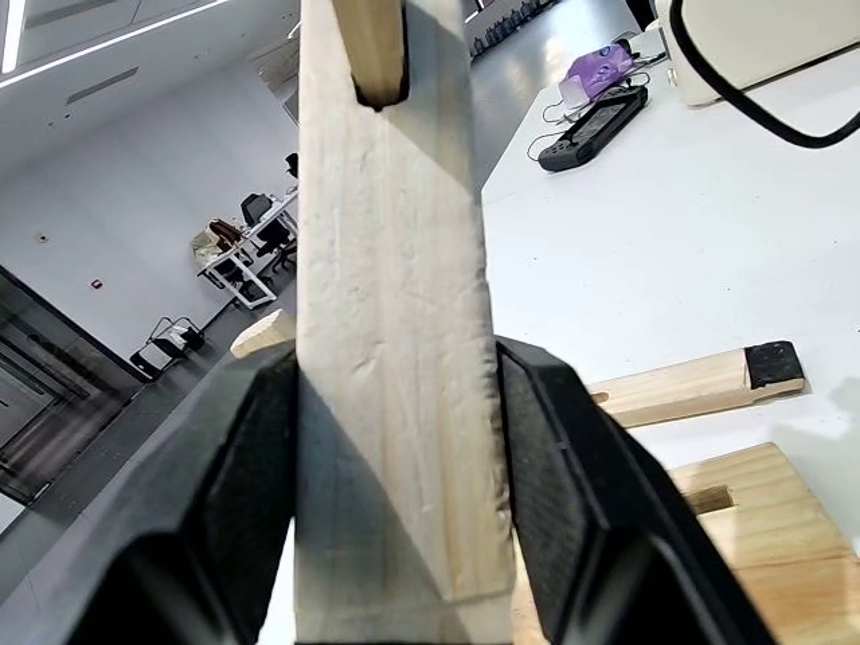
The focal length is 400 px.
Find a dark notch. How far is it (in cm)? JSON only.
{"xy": [371, 23], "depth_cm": 7.8}
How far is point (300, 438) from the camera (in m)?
0.075
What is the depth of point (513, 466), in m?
0.075
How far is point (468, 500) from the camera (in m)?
0.073
